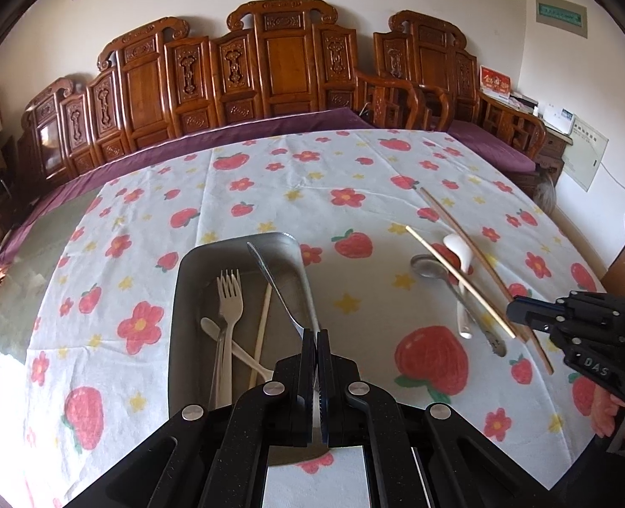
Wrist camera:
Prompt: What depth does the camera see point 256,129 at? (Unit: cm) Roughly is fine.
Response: 98

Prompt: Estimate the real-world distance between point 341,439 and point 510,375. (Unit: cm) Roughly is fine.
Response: 25

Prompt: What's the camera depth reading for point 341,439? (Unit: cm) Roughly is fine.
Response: 6

